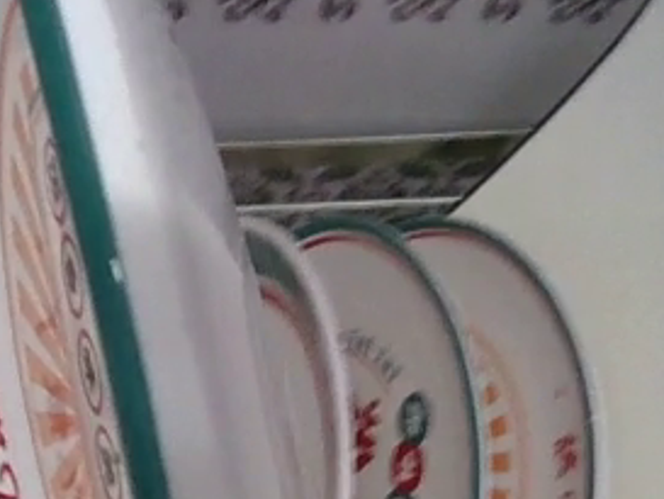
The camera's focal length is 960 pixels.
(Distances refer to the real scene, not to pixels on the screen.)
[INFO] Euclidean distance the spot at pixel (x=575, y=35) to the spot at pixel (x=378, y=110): 8 centimetres.
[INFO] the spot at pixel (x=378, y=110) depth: 38 centimetres.
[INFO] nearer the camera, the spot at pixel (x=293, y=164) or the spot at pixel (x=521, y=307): The spot at pixel (x=521, y=307).
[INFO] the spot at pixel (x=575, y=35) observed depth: 36 centimetres.
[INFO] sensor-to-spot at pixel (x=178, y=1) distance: 32 centimetres.
